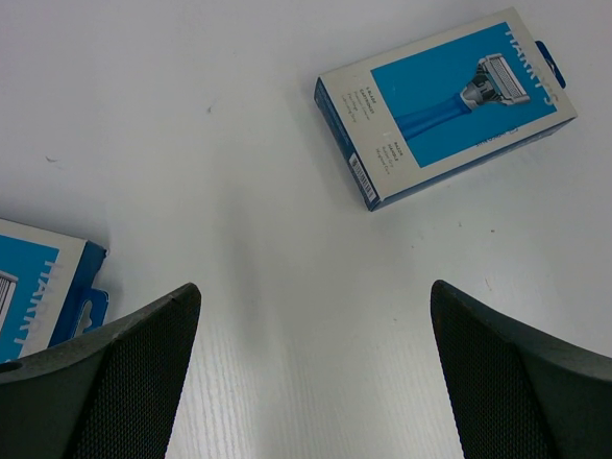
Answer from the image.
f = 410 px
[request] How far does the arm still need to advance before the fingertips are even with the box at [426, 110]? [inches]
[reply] Looks like 8.0 in.
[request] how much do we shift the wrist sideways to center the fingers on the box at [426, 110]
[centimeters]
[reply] Best guess: 9.0 cm to the right.
